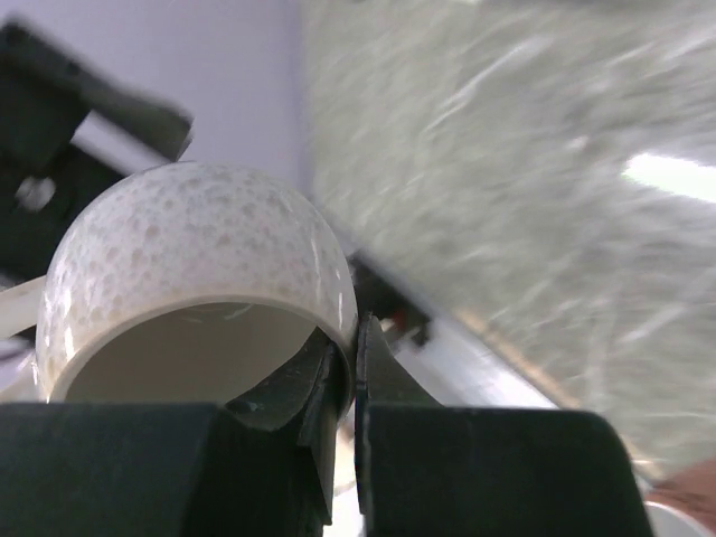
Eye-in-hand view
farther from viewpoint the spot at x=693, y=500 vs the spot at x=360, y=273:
spot at x=360, y=273
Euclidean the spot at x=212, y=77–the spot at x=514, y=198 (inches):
20
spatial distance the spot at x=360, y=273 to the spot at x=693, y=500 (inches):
20
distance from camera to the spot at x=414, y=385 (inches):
3
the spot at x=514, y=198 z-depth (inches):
16
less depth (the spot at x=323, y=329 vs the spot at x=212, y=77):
spot at x=323, y=329
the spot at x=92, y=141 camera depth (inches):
25
